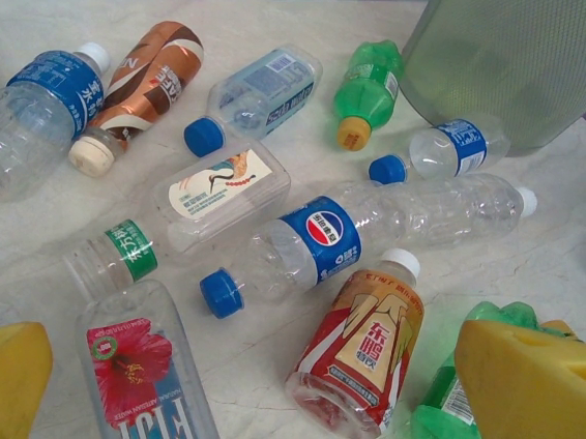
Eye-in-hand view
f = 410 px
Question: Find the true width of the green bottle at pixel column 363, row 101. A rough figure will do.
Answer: 6 centimetres

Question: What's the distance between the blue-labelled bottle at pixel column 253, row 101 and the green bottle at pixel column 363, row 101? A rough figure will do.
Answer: 12 centimetres

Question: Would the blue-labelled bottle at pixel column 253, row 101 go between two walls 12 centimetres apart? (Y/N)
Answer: Y

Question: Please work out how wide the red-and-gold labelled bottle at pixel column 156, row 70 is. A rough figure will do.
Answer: 5 centimetres

